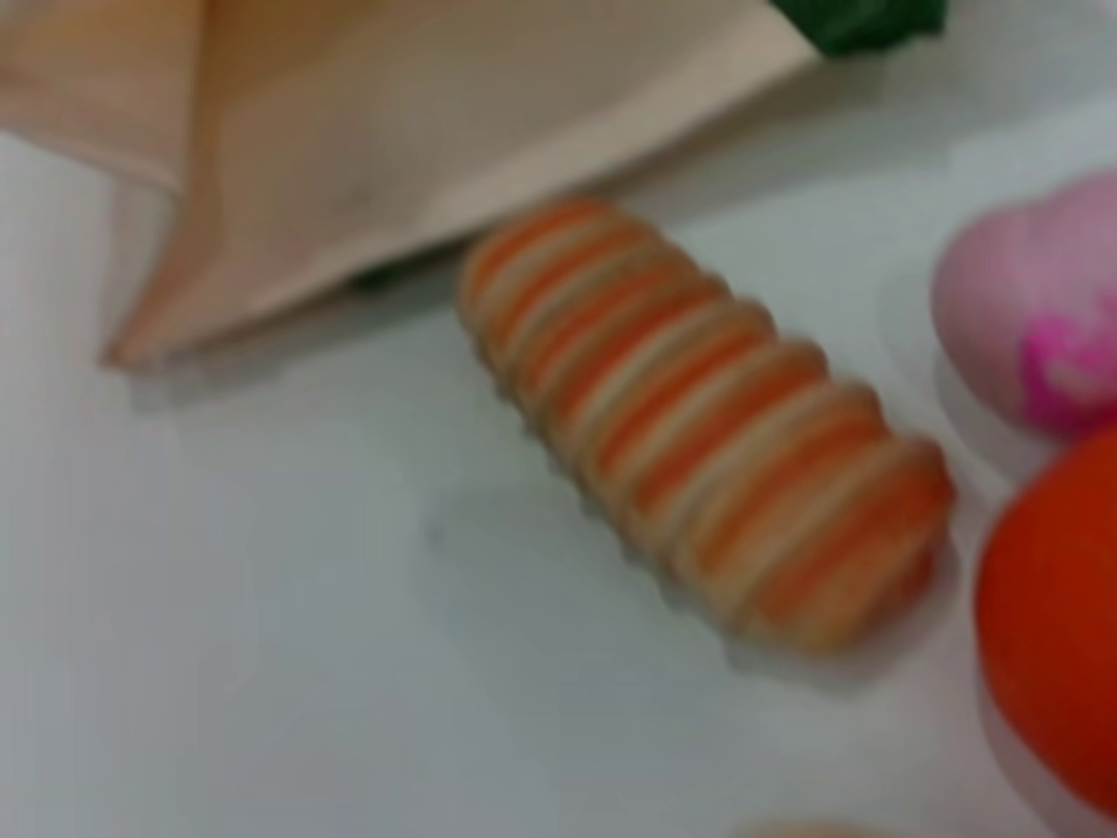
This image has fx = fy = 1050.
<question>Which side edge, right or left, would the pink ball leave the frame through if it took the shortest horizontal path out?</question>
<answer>Right.</answer>
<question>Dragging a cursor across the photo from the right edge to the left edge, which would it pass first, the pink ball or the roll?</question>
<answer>The pink ball.</answer>
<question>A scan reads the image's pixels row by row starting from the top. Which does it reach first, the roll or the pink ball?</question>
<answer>The pink ball.</answer>
